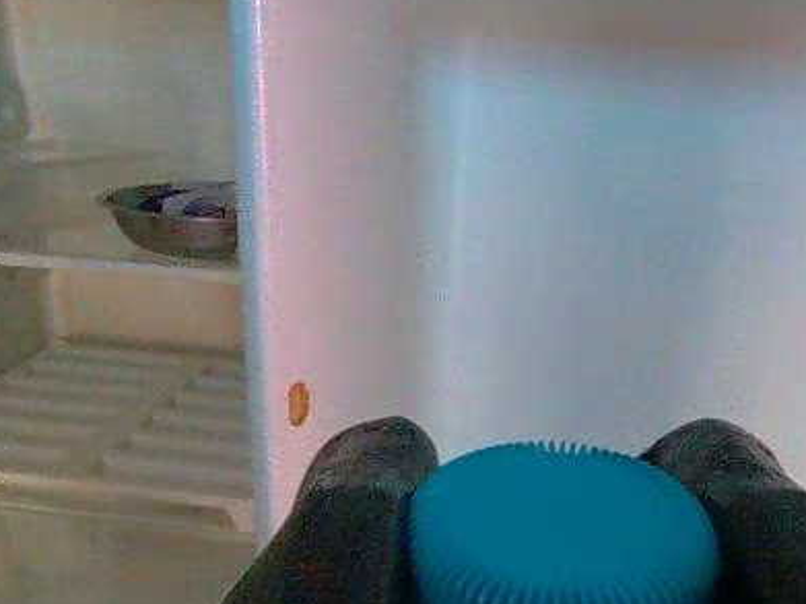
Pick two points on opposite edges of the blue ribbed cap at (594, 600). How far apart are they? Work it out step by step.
Actual size ≈ 2.6 cm
Endpoints: (411, 597), (710, 602)
Size in pixels = √((710 - 411)² + (602 - 597)²) = 299 px
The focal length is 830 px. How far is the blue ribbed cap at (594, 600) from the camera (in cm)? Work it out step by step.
Depth = focal length · actual size / size in pixels = 830 · 2.6 / 299 = 7.2 cm
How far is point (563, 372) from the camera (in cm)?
25.1
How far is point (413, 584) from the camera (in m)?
0.073
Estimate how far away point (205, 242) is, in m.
0.464
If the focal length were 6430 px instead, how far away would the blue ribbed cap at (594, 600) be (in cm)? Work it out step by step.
Depth = focal length · actual size / size in pixels = 6430 · 2.6 / 299 = 55.9 cm
